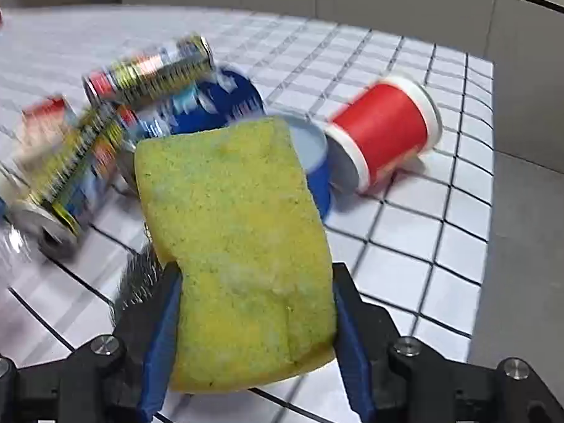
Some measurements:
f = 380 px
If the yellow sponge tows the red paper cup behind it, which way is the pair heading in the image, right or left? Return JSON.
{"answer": "left"}
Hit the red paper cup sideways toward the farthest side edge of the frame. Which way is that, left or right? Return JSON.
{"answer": "left"}
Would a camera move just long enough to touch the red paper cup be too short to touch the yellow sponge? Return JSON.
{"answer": "no"}
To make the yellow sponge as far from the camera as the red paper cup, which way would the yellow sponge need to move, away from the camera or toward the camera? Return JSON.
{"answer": "away from the camera"}
